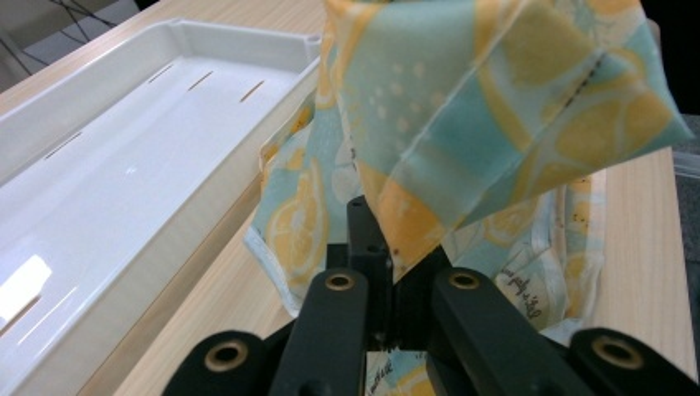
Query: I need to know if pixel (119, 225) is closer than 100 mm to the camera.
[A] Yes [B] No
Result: [B] No
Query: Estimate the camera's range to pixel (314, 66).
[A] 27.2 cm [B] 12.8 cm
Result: [A] 27.2 cm
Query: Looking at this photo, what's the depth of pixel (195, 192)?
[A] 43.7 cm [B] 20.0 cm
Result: [B] 20.0 cm
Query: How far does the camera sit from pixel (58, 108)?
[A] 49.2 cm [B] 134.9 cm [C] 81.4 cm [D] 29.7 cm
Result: [D] 29.7 cm
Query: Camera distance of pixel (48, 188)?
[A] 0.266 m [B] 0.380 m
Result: [A] 0.266 m
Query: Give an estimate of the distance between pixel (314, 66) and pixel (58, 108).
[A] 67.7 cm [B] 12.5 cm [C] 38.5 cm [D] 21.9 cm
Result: [D] 21.9 cm
